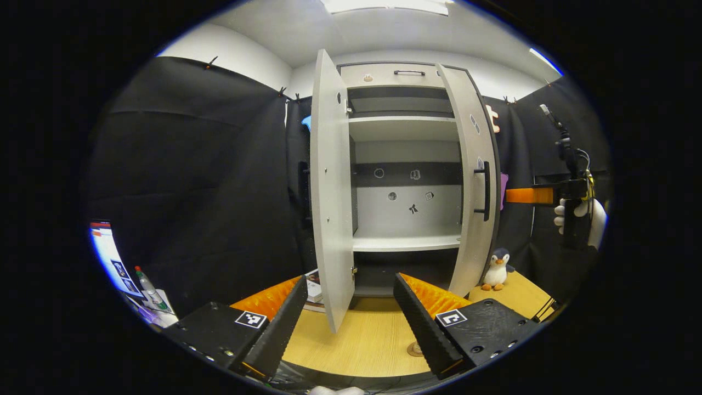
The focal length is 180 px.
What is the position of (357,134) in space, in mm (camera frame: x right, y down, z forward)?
(10, -281, 617)

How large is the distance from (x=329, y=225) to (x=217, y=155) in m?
0.702

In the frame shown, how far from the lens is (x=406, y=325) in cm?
45.2

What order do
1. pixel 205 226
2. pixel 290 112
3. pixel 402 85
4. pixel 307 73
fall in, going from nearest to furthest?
pixel 402 85 < pixel 205 226 < pixel 290 112 < pixel 307 73

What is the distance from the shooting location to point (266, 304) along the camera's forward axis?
0.297 feet

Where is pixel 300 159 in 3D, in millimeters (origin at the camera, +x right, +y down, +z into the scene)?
(-351, -308, 1096)

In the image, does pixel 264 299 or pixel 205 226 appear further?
pixel 205 226

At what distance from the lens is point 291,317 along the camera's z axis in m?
0.092

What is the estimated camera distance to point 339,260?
0.363 metres

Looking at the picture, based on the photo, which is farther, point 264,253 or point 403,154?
point 264,253

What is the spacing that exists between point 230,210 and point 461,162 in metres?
1.096

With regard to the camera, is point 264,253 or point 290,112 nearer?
point 264,253

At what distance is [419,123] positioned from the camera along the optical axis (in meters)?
0.485

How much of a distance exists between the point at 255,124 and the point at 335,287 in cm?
95.9

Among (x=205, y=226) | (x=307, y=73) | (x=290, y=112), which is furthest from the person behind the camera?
(x=307, y=73)

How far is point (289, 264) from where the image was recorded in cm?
109.0

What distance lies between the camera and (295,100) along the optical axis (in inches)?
40.56

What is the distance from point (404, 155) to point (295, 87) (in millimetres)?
1483

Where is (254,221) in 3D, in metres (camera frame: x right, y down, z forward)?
(-0.534, 0.124, 0.838)

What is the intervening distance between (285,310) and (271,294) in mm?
24

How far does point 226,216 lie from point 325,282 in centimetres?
68.3

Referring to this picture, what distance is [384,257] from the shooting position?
2.519ft

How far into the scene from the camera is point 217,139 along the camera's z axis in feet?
1.887
